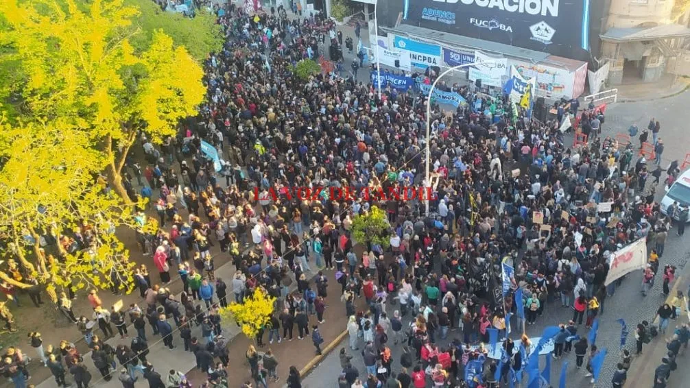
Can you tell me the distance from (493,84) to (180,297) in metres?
19.8

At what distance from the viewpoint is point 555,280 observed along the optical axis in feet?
52.0

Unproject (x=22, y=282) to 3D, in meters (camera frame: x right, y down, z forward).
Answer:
(-9.59, 2.62, 17.25)

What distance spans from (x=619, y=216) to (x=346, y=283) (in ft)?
29.8

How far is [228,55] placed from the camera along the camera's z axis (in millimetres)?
35875

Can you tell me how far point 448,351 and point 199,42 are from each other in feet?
61.4

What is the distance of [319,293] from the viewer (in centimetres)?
1648

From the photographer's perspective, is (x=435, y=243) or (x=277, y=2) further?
(x=277, y=2)

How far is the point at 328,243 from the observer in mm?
18547

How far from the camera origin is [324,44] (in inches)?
1598

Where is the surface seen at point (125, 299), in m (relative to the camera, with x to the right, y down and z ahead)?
(-6.67, 3.22, 17.62)

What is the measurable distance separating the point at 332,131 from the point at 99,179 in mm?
9269

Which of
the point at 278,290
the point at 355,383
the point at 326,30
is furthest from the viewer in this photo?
the point at 326,30

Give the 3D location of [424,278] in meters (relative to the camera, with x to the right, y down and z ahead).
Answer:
(2.30, 2.46, 16.84)

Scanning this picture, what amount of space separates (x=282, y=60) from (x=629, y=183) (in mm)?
21722

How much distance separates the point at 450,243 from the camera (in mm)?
17547

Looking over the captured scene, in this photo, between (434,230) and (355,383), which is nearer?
(355,383)

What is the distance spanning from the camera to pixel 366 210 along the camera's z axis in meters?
18.9

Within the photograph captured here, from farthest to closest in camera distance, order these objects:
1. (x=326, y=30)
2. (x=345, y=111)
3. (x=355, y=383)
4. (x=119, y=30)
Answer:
(x=326, y=30)
(x=345, y=111)
(x=119, y=30)
(x=355, y=383)

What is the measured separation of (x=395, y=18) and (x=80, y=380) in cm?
3062

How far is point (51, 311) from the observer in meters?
17.4

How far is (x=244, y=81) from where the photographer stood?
31.0 meters

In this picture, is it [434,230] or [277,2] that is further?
[277,2]
